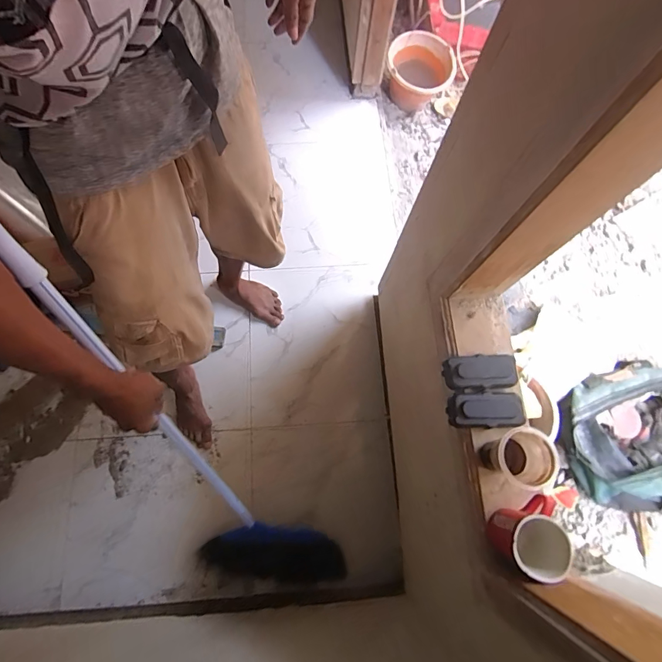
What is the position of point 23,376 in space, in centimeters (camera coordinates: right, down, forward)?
(-89.7, 13.1, 110.6)

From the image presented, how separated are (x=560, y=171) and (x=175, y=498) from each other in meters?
1.115

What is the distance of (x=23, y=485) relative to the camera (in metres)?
1.042

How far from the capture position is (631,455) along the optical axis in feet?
3.635

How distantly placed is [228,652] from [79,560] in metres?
0.474

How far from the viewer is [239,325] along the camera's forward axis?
1.236m

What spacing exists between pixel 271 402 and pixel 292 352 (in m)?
0.165

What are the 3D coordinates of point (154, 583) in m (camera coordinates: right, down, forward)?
(-0.451, 0.638, 1.005)

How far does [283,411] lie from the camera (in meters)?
1.141

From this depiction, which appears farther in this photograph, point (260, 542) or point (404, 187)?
point (404, 187)

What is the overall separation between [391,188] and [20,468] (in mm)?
1404

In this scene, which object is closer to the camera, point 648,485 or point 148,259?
point 148,259

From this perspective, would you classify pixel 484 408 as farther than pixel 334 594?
No

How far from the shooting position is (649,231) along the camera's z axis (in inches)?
57.81

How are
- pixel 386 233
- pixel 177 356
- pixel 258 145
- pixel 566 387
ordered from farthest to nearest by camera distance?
pixel 386 233
pixel 566 387
pixel 177 356
pixel 258 145

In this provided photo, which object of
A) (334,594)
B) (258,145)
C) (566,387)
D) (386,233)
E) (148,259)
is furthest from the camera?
(386,233)

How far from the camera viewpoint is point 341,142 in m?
1.405

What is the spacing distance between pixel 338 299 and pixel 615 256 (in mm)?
985

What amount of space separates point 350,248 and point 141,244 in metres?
0.841

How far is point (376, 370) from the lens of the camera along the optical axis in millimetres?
1175

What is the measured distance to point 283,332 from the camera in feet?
3.984

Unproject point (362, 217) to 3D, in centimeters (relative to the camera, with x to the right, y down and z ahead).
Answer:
(10.4, -39.4, 133.6)

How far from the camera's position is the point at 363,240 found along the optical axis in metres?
1.309
